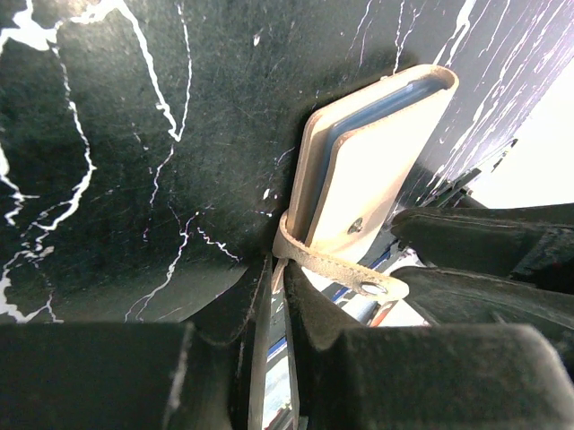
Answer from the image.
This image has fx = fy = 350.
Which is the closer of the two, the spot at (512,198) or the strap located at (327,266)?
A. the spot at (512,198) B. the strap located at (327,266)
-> B
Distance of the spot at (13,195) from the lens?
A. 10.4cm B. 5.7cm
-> B
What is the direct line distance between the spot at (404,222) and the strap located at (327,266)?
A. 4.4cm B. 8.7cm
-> A
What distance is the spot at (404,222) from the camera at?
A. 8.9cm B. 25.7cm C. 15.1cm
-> C
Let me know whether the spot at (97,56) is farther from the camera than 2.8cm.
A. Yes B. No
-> A
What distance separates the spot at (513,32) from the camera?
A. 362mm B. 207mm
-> B
